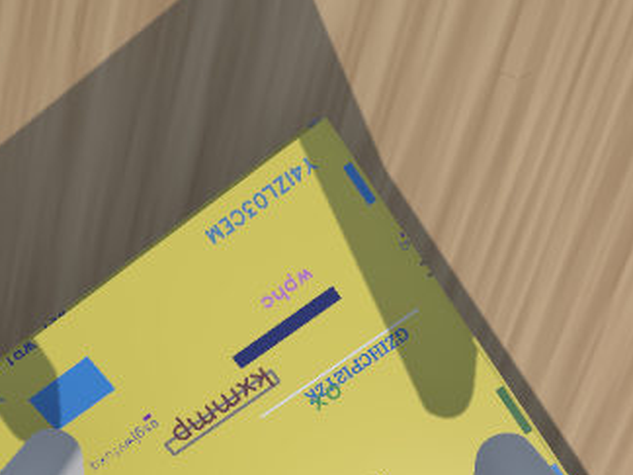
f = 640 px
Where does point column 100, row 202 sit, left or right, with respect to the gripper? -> left
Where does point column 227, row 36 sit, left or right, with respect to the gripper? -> left
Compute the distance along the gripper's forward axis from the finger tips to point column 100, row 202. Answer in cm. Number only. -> 3.4
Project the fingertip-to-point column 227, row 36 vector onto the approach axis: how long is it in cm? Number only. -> 3.5
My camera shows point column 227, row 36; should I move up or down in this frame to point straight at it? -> up
